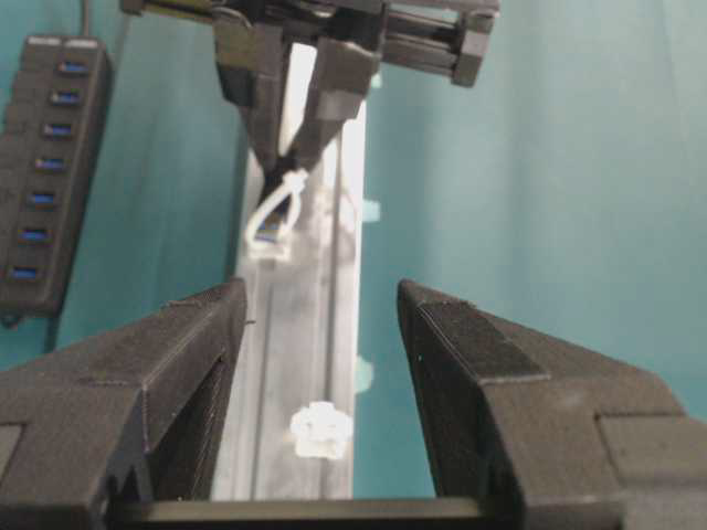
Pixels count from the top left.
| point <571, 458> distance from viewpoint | 2.8 inches |
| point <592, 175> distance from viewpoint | 15.7 inches |
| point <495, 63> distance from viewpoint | 16.8 inches |
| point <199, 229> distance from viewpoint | 14.6 inches |
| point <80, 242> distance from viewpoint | 14.3 inches |
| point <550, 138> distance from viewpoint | 16.0 inches |
